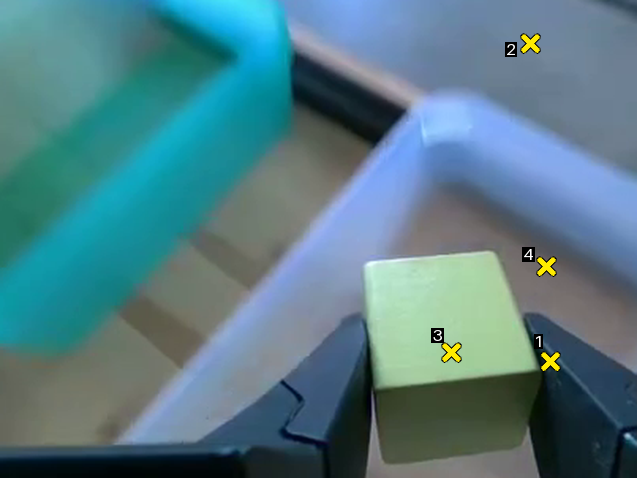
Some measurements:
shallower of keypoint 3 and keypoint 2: keypoint 3
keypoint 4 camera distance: 223 mm
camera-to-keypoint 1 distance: 79 mm
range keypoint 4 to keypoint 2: 1398 mm
